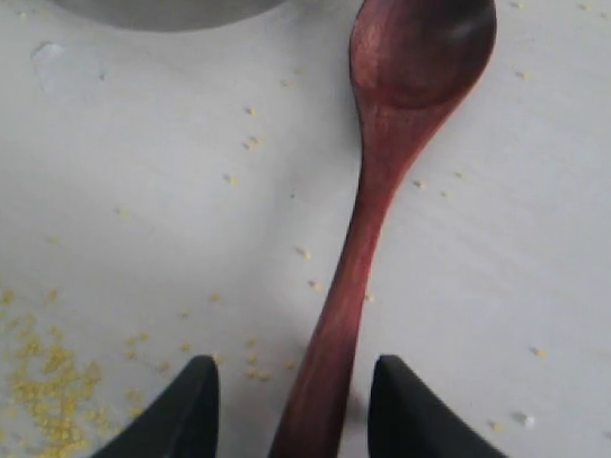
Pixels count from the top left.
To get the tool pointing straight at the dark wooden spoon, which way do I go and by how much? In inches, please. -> Right 1.4 inches, up 2.7 inches
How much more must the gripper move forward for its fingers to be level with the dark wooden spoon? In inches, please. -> ~2.6 inches
